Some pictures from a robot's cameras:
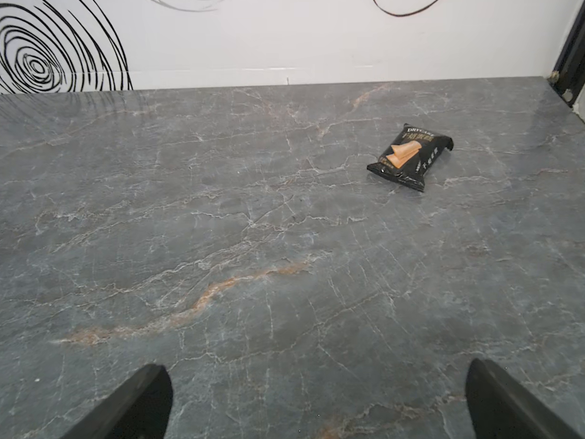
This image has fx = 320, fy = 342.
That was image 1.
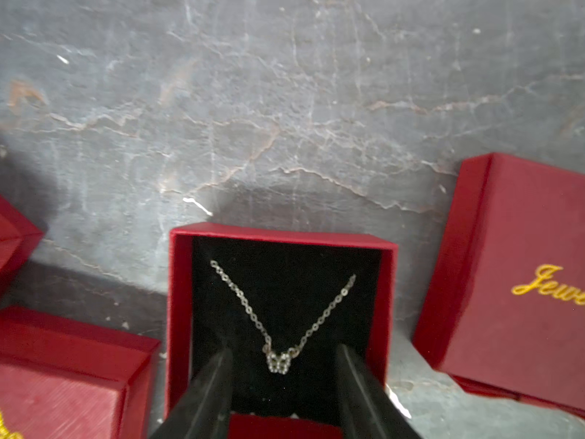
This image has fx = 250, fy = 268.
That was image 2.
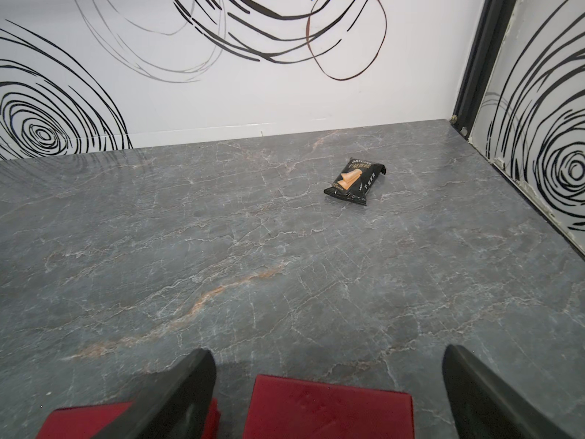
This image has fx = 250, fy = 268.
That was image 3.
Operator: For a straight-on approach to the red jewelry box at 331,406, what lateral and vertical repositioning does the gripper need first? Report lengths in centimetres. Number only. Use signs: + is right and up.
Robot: [0.1, -4.8]
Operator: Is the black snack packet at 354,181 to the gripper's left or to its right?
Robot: right
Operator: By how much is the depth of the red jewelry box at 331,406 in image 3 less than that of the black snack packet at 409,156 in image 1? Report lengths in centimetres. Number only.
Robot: 15.6
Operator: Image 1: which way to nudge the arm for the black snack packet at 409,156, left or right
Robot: right
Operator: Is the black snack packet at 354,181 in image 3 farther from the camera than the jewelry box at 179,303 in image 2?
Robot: Yes.
